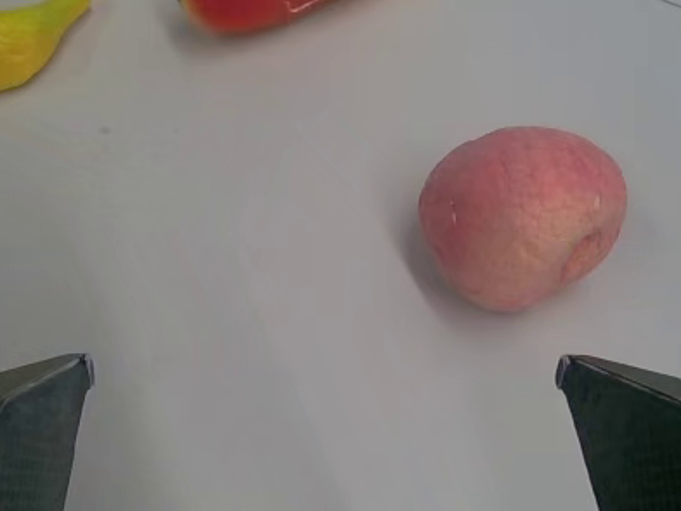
To pick up the peach @ (525, 213), how wide is it across? [centimetres] Just the number.
Answer:
5.8
What depth does the camera see the peach @ (525, 213) at? [centimetres] Just the number.
Answer:
19.8
